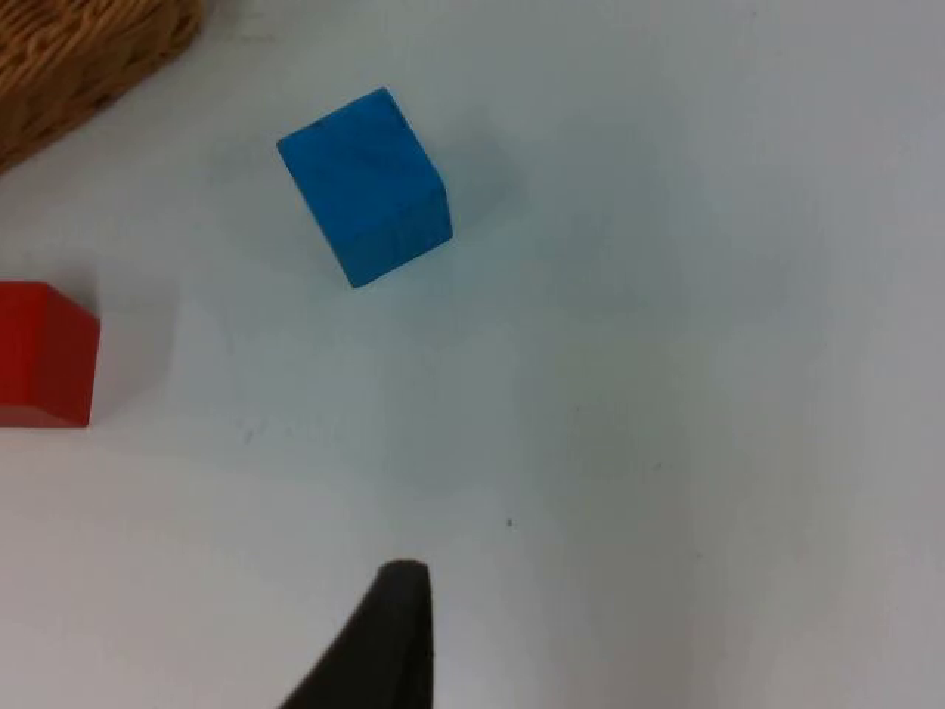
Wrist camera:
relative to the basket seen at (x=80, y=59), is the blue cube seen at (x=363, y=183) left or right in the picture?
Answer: right
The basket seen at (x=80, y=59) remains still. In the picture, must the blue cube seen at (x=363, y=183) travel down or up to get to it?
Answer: up
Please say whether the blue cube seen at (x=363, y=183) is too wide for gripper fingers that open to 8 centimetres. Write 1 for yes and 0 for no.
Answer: 0
